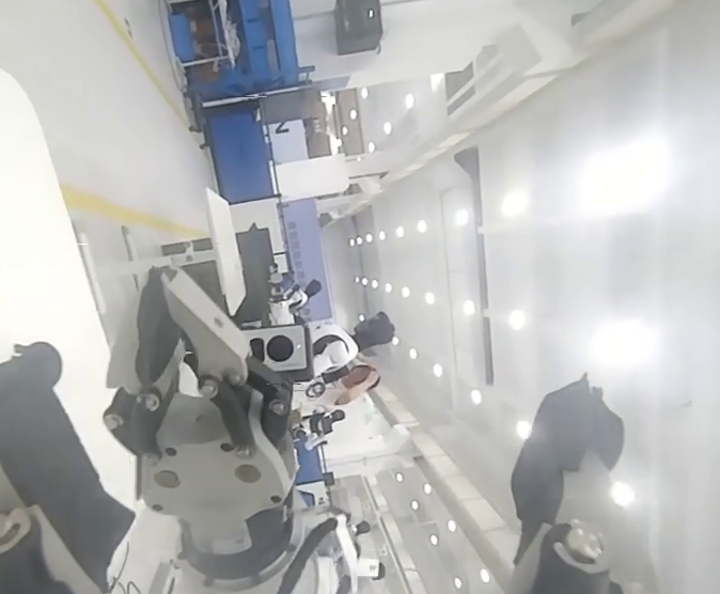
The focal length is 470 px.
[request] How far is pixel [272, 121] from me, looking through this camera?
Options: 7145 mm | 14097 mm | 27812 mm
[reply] 7145 mm
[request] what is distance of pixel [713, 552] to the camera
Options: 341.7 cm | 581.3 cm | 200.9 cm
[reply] 581.3 cm
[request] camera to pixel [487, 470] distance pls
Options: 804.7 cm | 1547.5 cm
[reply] 804.7 cm
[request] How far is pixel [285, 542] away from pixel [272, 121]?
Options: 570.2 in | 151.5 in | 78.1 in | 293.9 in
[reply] 293.9 in
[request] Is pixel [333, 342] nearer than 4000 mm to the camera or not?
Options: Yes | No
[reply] Yes
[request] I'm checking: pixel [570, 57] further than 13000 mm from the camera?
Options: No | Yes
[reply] No
